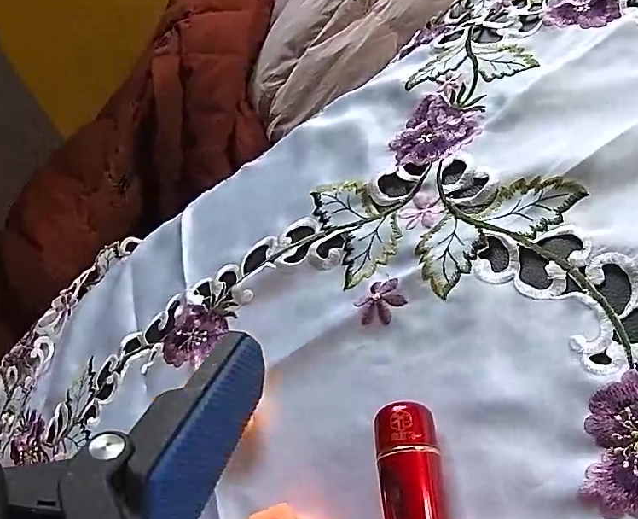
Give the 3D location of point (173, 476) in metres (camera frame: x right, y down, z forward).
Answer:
(-0.026, 0.037, 0.082)

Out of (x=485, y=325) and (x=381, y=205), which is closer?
(x=485, y=325)

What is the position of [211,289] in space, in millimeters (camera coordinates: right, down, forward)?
(-77, 22, 370)

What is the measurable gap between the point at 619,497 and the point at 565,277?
0.106 metres

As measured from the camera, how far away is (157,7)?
2.624 ft

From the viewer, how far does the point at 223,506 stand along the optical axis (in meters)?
0.263

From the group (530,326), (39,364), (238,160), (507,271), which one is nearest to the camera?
(530,326)

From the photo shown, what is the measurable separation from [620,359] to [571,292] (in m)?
0.043

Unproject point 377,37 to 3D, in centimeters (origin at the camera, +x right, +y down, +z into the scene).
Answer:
(5.0, -21.3, 47.3)

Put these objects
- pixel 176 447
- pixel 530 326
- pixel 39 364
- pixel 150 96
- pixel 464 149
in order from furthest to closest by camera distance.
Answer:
pixel 150 96 → pixel 39 364 → pixel 464 149 → pixel 530 326 → pixel 176 447

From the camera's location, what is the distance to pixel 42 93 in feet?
2.820

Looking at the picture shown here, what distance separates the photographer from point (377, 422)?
0.221m

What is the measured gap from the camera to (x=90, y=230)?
651 millimetres

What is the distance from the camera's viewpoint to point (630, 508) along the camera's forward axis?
15.3cm

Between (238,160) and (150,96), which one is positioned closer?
(238,160)

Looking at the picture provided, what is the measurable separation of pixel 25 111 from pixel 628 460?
3.438 feet

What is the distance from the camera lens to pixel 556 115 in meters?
0.276

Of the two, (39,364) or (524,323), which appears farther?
(39,364)

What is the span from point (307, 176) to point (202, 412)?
298 millimetres

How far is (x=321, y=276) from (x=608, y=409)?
181 mm

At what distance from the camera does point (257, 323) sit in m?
0.325

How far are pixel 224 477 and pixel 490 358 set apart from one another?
0.160 metres

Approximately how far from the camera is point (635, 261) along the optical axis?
203 millimetres
